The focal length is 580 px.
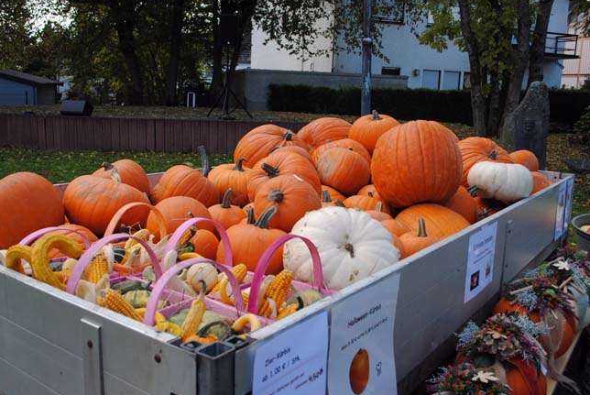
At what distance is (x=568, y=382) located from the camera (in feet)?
8.44

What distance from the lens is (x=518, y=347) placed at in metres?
2.19

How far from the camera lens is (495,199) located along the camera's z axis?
10.9 feet

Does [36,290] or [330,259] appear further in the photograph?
[330,259]

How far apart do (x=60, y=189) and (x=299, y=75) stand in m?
20.6

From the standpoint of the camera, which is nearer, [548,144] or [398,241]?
[398,241]

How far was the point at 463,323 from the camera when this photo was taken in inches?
91.9

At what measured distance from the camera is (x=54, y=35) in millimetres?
21303

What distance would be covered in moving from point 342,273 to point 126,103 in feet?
91.3

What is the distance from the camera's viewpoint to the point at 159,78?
2826 cm

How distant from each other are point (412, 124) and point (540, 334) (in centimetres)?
120

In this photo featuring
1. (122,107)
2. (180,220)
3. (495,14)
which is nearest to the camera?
(180,220)

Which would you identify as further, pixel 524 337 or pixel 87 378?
pixel 524 337

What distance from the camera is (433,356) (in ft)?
7.06

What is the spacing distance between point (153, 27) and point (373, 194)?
17262 millimetres

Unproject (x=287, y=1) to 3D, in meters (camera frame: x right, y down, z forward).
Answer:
(-0.24, -6.05, 17.82)

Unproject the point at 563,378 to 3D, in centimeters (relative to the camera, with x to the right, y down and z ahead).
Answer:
(119, 80, 258)

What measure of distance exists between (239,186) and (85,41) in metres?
18.1

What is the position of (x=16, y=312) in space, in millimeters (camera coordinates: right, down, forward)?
(-706, 293, 1443)

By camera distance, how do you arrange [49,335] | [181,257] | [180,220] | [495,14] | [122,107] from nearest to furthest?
[49,335] < [181,257] < [180,220] < [495,14] < [122,107]

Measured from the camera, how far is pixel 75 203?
263 cm

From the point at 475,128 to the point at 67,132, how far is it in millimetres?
8037

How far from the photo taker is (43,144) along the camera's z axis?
11689 mm
